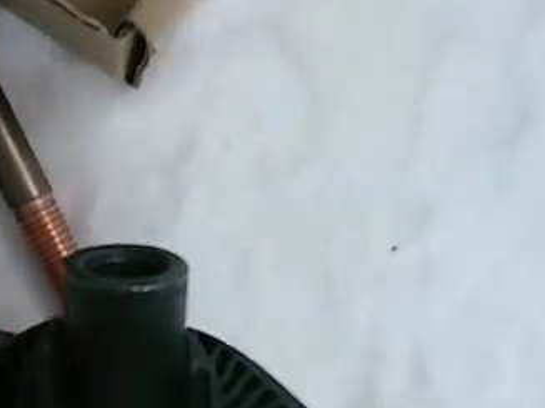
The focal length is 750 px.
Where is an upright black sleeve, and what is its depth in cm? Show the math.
Pixel: (125, 367)
Opposite edges: (67, 369), (189, 369)
Size in the image = 189 - 67 = 122 px
Actual size: about 1.9 cm
Depth = focal length * actual size / size in the image = 750 * 1.9 / 122 = 11.7 cm
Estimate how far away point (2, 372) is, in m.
0.114
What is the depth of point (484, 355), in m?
0.165
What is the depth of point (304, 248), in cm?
16.4
